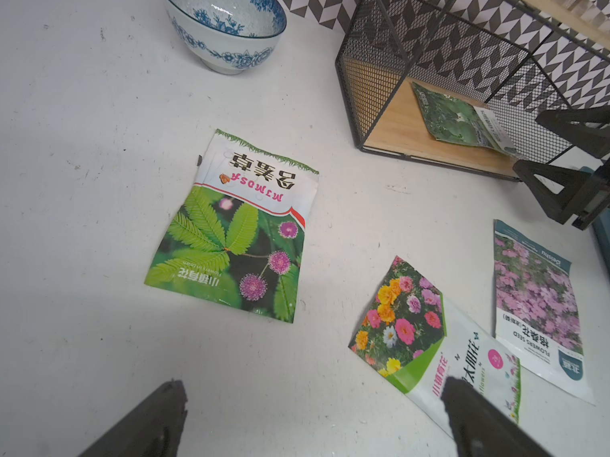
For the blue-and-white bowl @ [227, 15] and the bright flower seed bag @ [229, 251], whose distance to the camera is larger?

The blue-and-white bowl.

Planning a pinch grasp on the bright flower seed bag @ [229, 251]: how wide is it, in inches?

4.1 in.

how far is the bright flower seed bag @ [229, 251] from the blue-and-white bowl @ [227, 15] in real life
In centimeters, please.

25.9 cm.

